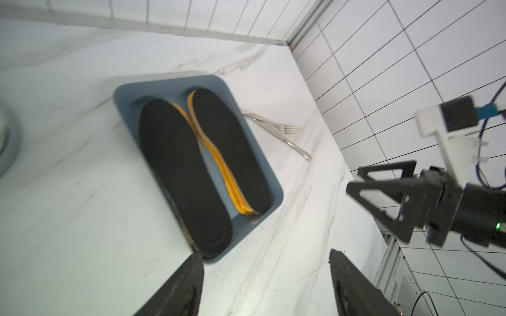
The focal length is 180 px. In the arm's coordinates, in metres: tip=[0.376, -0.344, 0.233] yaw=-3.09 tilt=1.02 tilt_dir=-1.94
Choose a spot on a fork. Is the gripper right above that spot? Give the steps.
Fork: pixel (287, 128)
Going straight down, the gripper lands at: (178, 249)
Gap right in the image ≈ 0.222 m
Gap up in the image ≈ 0.267 m
Image right, in the arm's axes = (cos(yaw), sin(yaw)) = (cos(-3.09), sin(-3.09)) = (-0.999, -0.052)
Image up, in the arm's axes = (-sin(yaw), cos(yaw)) = (0.052, -0.999)
Move = gap right × image right + gap up × image up = 0.222 × (-0.999, -0.052) + 0.267 × (0.052, -0.999) = (-0.208, -0.278) m
Goal = tip + move = (0.376, -0.344) + (-0.208, -0.278) = (0.168, -0.622) m
Distance to move = √((-0.208)² + (-0.278)²) = 0.347 m
Lined up (within 0.02 m)? 0.347 ≥ 0.02, so no
